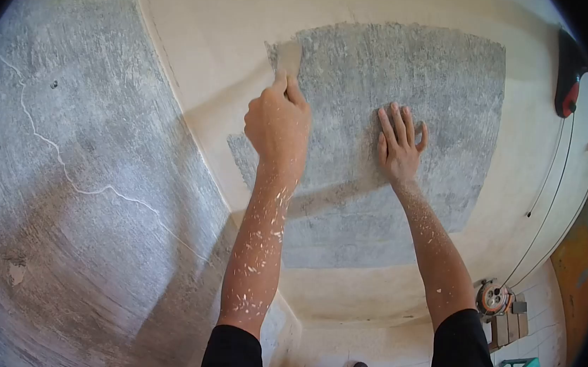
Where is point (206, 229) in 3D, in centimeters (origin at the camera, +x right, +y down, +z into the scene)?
(-21.5, 11.2, 49.8)

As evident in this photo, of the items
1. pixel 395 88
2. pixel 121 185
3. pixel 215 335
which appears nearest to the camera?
pixel 215 335

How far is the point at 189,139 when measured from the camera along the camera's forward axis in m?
0.447

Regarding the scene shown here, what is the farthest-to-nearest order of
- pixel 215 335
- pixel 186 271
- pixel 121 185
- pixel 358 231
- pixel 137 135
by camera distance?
1. pixel 358 231
2. pixel 186 271
3. pixel 137 135
4. pixel 121 185
5. pixel 215 335

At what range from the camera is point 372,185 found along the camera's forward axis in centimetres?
48.4

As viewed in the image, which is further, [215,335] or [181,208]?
[181,208]

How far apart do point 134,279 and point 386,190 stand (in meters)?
0.561

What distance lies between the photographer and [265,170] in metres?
0.254

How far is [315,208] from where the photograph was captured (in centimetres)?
55.8

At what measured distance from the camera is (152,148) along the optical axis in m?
0.341

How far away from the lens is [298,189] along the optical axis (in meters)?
0.528

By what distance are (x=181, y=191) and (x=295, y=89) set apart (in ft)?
1.040

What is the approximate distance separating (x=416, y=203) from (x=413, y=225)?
4.3 cm

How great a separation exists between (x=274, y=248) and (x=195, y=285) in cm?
30.3

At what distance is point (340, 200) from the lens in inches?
20.70

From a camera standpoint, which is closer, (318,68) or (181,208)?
(318,68)

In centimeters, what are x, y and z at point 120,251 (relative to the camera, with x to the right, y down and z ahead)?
(-28.0, 10.6, 25.5)

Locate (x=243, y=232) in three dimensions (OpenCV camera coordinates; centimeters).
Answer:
(-6.4, 6.2, 26.6)

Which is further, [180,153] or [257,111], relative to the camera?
[180,153]

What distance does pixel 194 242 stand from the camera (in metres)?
0.448

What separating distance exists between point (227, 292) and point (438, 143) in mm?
483

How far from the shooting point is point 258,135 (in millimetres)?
258

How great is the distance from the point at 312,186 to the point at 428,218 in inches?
10.78
